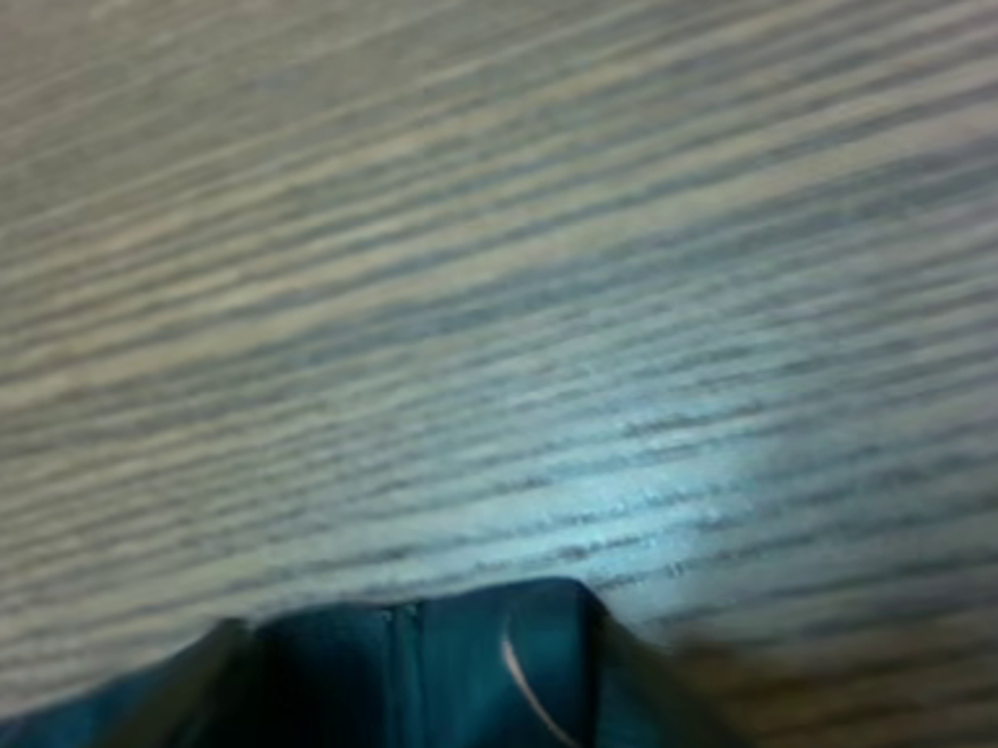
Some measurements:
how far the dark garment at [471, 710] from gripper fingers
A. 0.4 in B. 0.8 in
A

